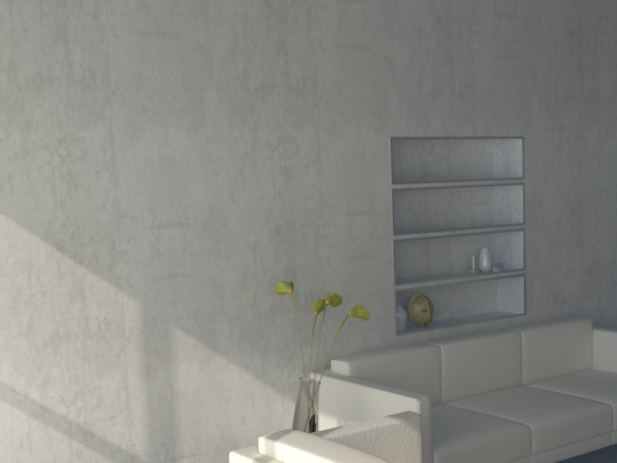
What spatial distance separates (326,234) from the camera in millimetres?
4800

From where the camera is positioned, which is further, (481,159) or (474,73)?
(481,159)

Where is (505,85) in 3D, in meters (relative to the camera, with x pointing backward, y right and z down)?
(-5.42, 1.06, -0.78)

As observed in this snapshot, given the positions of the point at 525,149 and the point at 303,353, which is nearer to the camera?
the point at 303,353

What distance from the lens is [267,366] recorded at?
464 centimetres

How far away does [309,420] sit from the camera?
4198mm

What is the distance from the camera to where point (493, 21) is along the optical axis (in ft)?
17.6

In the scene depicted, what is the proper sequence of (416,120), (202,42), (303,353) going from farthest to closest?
(416,120) > (303,353) > (202,42)

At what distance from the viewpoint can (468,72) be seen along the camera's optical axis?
5.27m

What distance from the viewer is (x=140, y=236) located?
428 centimetres

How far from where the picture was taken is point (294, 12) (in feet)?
15.3

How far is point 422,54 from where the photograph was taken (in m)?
5.09

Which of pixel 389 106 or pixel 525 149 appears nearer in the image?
pixel 389 106

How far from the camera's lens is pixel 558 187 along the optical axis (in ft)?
18.6

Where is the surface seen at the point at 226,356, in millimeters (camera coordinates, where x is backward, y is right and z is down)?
(-4522, -361, 555)

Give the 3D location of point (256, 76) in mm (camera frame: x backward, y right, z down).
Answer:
(-4565, -222, -681)

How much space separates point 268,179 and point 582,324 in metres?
2.04

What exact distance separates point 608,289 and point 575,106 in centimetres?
112

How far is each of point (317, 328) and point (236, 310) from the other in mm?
451

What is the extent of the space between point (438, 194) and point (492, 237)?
476mm

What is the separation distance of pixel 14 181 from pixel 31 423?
36.8 inches

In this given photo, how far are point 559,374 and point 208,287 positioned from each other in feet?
6.86

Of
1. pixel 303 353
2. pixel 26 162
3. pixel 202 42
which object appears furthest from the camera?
pixel 303 353
